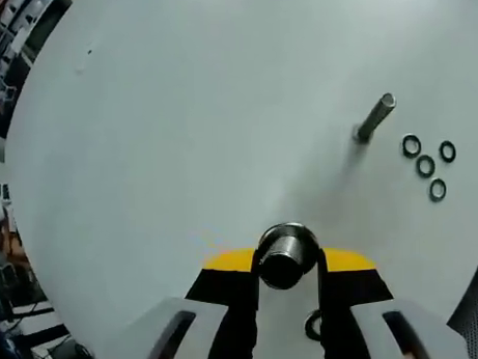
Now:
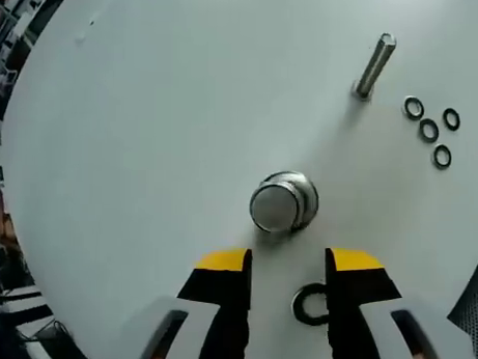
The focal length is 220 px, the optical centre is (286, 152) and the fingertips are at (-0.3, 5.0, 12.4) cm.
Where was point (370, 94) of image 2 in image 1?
[370, 138]
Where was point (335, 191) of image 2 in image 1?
[335, 228]
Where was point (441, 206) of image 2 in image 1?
[435, 235]
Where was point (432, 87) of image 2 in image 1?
[429, 118]
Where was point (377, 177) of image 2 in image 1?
[375, 214]
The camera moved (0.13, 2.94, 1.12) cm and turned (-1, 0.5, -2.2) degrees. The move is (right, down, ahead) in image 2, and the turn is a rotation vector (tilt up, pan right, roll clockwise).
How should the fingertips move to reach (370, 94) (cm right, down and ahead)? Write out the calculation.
In image 1: (370, 138)
Lens distortion: too large to triangulate
Depth by eye ≈ 15.1 cm
Right of the camera ≈ 6.3 cm
Down from the camera ≈ -4.3 cm
Offset = (right, down, depth) − fingertips = (6.3, -4.3, 15.1) − (-0.3, 5.0, 12.4) = (6.6, -9.3, 2.7) cm
Between the fingers? no
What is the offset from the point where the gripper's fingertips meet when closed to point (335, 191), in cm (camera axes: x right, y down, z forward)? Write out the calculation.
In image 1: (335, 228)
Lens distortion: too large to triangulate
Depth by eye ≈ 14.0 cm
Right of the camera = (x − centre x) × depth ÷ focal length = (335 − 286) × 14.0 ÷ 220 = 3.1 cm
Down from the camera = (y − centre y) × depth ÷ focal length = (191 − 152) × 14.0 ÷ 220 = 2.5 cm
Offset = (right, down, depth) − fingertips = (3.1, 2.5, 14.0) − (-0.3, 5.0, 12.4) = (3.4, -2.5, 1.6) cm
Between the fingers? no
